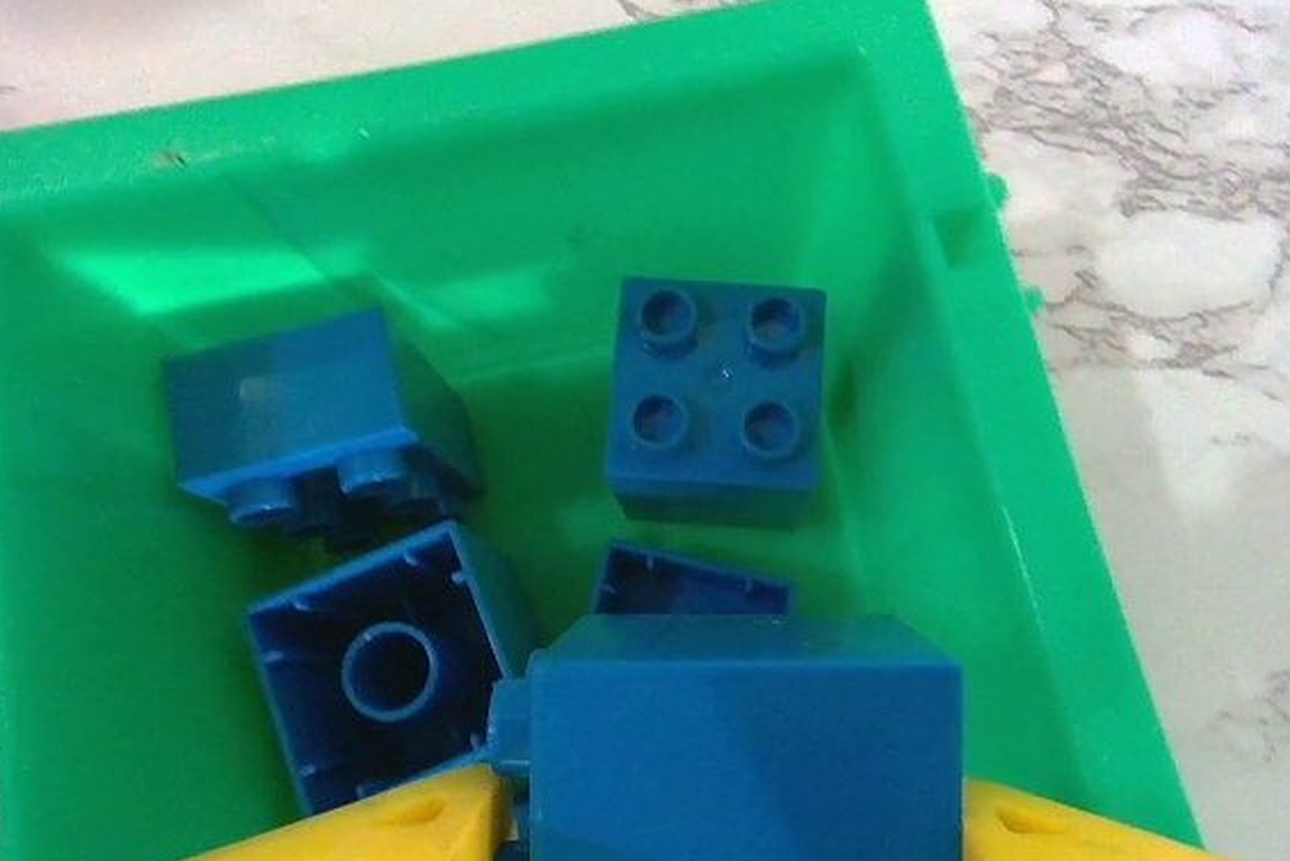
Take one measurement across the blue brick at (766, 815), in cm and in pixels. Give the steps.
True size: about 3.7 cm
Edge pixels: (528, 815), (960, 815)
Size in pixels = 960 - 528 = 432 px
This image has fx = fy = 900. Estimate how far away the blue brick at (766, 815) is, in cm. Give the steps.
Distance = focal length * true size / size in pixels = 900 * 3.7 / 432 = 7.7 cm
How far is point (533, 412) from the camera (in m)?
0.174
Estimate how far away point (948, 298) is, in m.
0.099
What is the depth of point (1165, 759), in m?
0.089
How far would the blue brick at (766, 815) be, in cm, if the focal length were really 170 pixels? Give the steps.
Distance = focal length * true size / size in pixels = 170 * 3.7 / 432 = 1.5 cm
